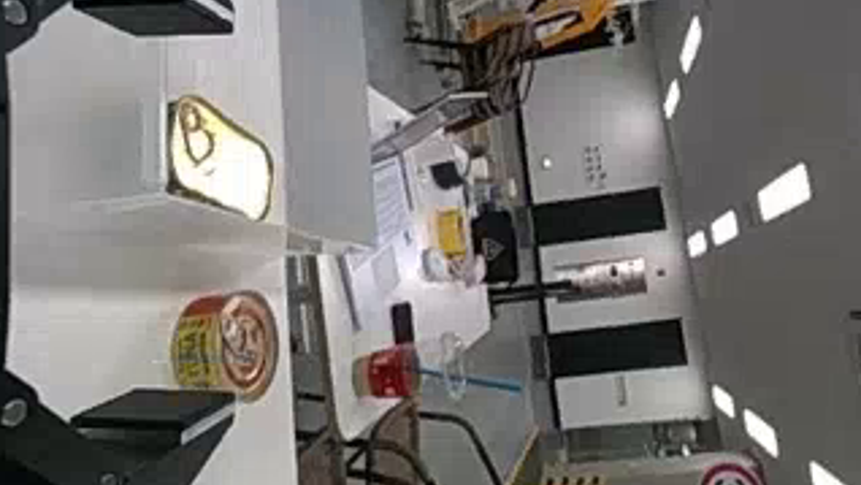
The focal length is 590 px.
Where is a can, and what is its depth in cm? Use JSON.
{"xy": [223, 345], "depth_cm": 37.5}
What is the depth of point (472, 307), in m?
1.76
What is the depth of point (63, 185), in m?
0.27
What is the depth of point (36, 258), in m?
0.29
